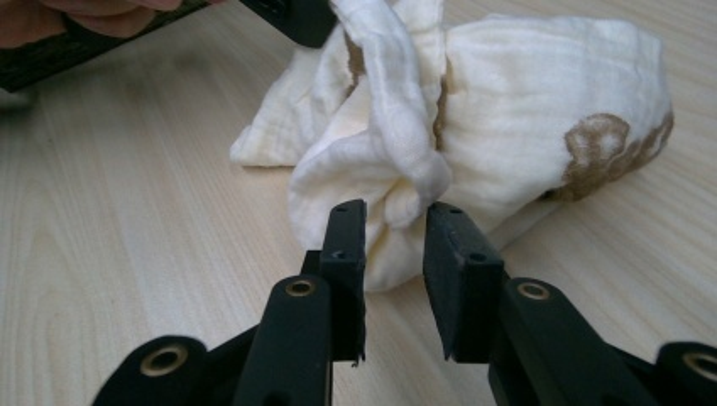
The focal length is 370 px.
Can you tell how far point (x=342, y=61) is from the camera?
12.4 centimeters
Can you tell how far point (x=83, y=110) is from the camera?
24.1 centimeters
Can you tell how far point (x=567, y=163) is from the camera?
11.4 centimeters
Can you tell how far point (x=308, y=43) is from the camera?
15.7 centimeters
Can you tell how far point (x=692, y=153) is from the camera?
15.6 centimeters
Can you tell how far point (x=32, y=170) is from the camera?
21.6 centimeters
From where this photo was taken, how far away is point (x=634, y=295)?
13.0 centimeters
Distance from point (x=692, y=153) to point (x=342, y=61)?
15.4 centimeters
